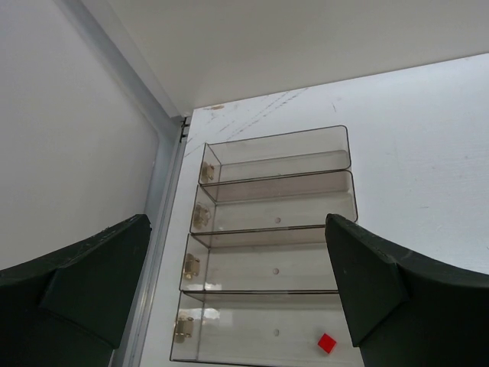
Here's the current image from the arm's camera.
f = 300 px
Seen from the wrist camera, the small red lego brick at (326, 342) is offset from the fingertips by 9.8 centimeters to the right.
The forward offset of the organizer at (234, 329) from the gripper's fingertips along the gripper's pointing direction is 2.3 centimeters.
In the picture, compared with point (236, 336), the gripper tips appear higher.
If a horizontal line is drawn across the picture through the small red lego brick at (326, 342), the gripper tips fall above it.
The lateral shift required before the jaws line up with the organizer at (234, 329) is 1.0 centimeters to the left.
